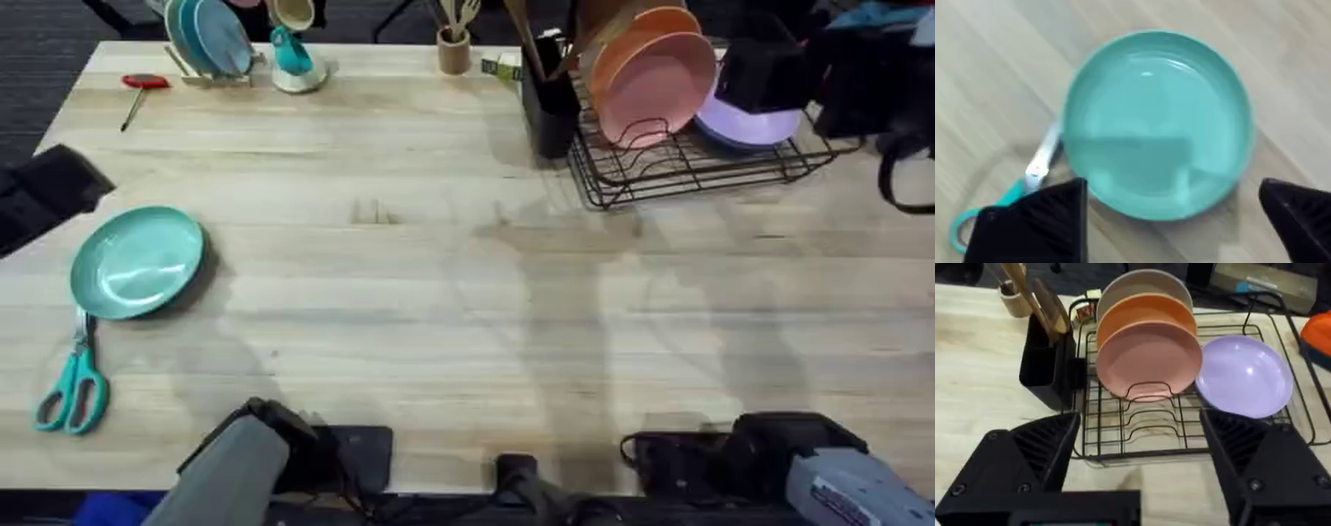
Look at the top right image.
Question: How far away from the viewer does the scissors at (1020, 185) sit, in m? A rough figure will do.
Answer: 0.38 meters

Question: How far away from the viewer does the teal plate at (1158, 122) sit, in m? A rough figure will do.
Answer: 0.39 meters

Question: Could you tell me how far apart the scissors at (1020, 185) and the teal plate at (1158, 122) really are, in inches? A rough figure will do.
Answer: 6 inches

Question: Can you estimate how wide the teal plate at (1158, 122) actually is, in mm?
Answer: 181 millimeters

